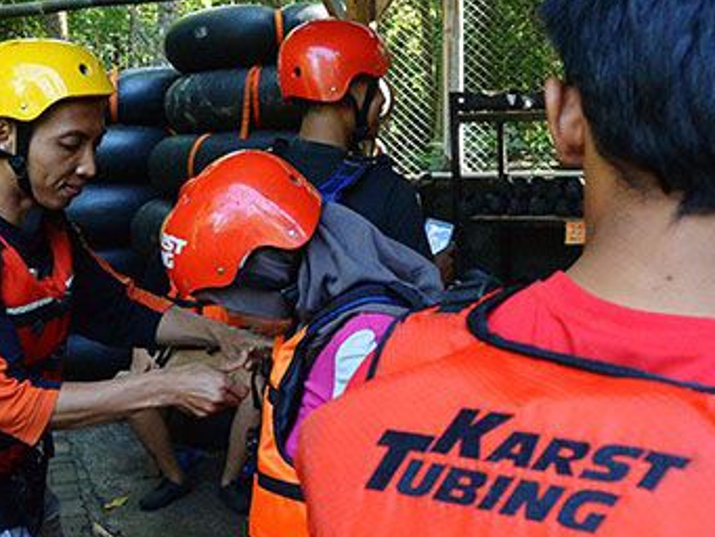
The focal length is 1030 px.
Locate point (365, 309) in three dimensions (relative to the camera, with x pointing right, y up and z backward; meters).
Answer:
(0.02, -0.09, -2.32)

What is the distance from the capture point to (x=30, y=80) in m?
2.65

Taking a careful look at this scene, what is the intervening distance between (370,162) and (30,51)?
1.44 meters

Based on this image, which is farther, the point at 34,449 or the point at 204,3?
the point at 204,3

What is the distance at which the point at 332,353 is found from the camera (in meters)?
2.27

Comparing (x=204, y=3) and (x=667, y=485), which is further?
(x=204, y=3)

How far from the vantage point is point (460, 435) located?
0.95 metres

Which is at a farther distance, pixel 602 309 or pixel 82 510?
pixel 82 510

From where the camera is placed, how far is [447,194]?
24.3 feet

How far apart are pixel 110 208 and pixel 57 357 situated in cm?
441

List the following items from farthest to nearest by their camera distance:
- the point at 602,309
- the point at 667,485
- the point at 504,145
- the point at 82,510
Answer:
1. the point at 504,145
2. the point at 82,510
3. the point at 602,309
4. the point at 667,485

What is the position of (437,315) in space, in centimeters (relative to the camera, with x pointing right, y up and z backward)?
(9, -5, -116)

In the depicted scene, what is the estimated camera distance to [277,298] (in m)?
2.51

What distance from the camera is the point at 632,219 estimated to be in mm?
1040

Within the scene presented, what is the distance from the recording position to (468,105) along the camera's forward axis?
6640mm

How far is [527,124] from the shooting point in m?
8.19

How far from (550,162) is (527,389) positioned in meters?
7.34

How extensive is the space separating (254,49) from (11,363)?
4.10 m

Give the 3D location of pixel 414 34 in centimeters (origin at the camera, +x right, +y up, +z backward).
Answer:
(42, 174, -772)

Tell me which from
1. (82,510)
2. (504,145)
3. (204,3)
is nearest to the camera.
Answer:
(82,510)

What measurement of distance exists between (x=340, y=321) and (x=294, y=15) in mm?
4173

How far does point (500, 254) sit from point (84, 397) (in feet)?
16.4

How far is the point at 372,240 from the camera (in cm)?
254
